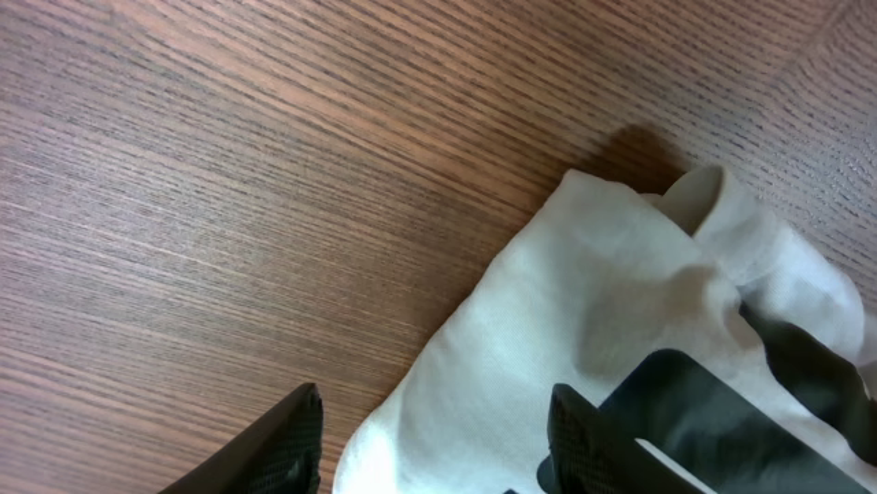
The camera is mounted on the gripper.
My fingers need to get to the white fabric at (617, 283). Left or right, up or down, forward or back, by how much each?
right 5 cm, then up 1 cm, then forward 3 cm
